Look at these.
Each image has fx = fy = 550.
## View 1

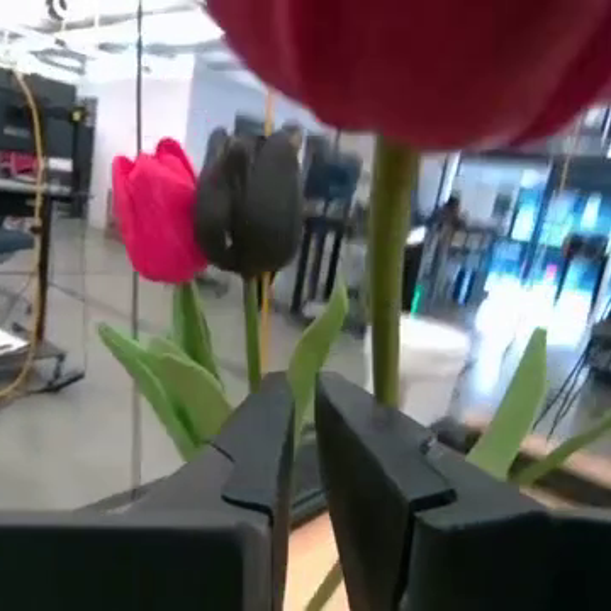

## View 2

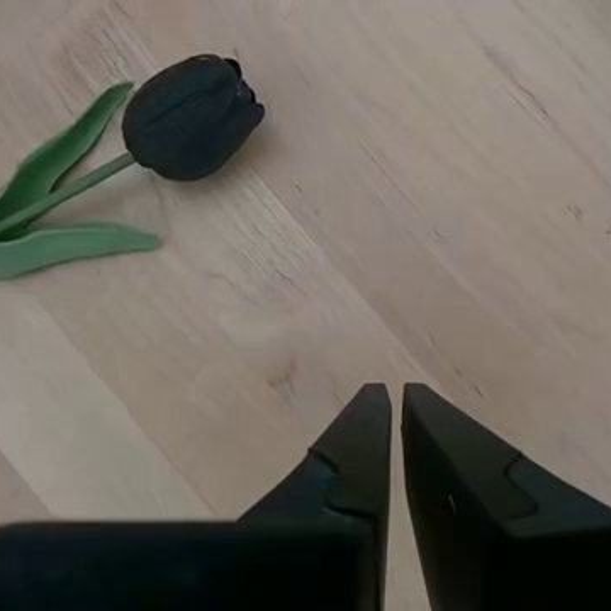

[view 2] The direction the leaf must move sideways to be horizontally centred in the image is right.
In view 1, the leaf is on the right.
